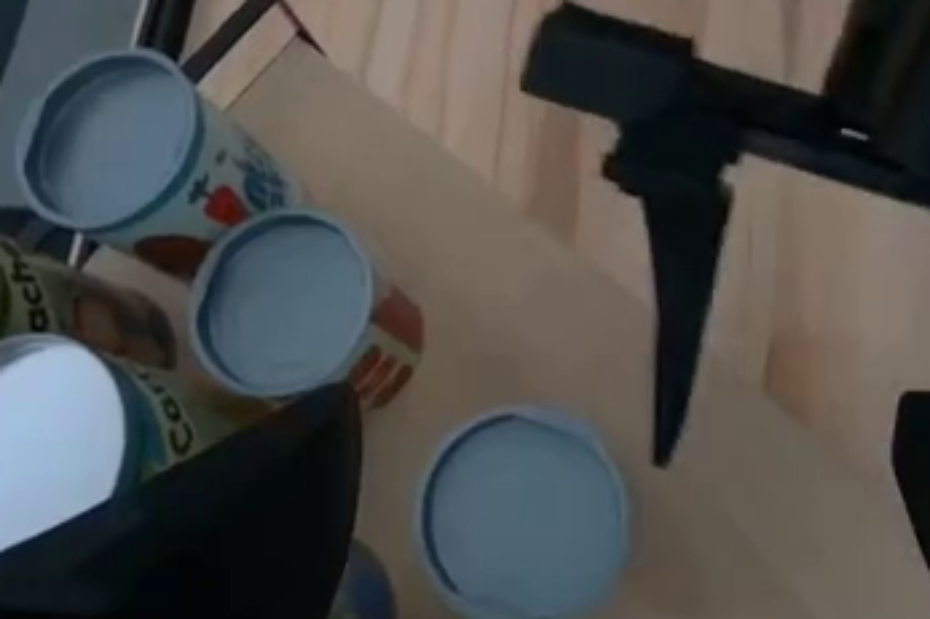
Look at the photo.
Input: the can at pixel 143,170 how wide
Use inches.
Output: 2.9 inches
